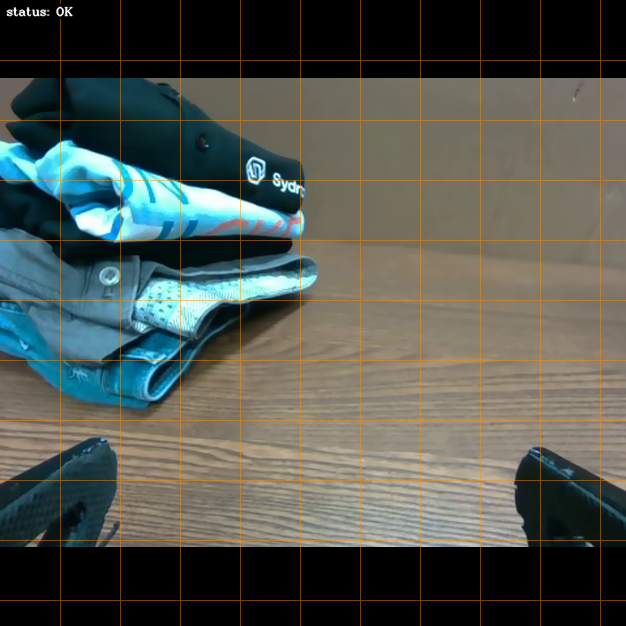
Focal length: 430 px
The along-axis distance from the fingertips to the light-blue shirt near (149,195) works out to 21 cm.
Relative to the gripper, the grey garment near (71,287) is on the left.
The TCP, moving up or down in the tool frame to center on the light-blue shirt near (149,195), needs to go 2 cm up.
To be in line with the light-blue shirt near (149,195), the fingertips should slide 11 cm to the left.
